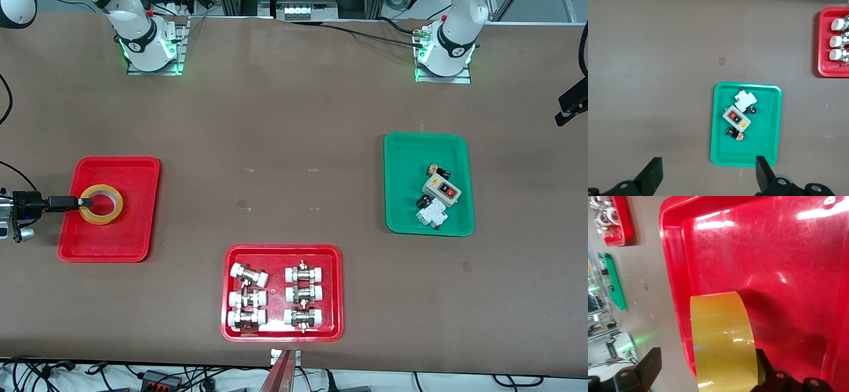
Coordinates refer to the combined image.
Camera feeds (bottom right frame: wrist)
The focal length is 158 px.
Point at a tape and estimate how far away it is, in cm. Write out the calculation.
Pixel: (720, 339)
Opposite edges: (693, 347), (753, 340)
Apparent span = √((753 − 693)² + (347 − 340)²) = 60 px
Real span ≈ 4.8 cm
Depth = focal length × real span ÷ apparent span = 158 × 4.8 ÷ 60 = 12.6 cm
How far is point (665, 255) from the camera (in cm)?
26.3
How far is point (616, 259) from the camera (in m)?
0.723
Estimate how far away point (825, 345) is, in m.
0.142
